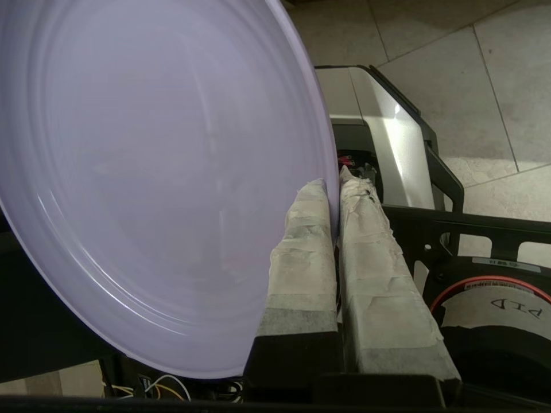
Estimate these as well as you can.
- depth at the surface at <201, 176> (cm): 18
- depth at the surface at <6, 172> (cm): 21
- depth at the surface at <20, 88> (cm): 20
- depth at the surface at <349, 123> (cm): 67
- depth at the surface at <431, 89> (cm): 81
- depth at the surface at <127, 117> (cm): 18
